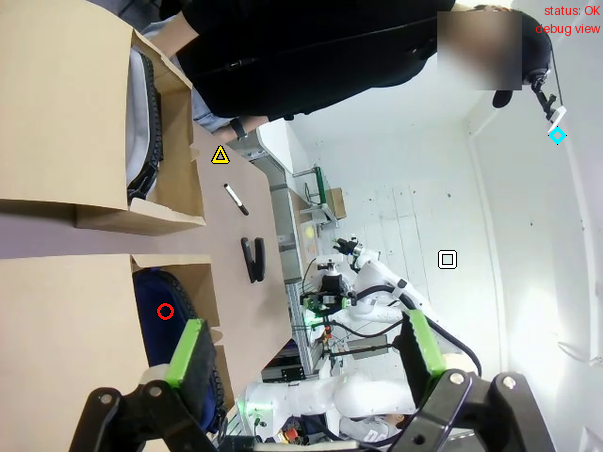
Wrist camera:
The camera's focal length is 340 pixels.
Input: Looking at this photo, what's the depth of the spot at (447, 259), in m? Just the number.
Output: 3.10
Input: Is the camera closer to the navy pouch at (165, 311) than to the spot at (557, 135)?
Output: Yes
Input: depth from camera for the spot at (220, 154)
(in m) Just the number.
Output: 0.81
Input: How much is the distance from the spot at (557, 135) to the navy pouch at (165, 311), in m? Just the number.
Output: 2.45
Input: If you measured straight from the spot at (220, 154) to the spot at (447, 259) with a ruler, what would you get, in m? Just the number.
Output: 2.85
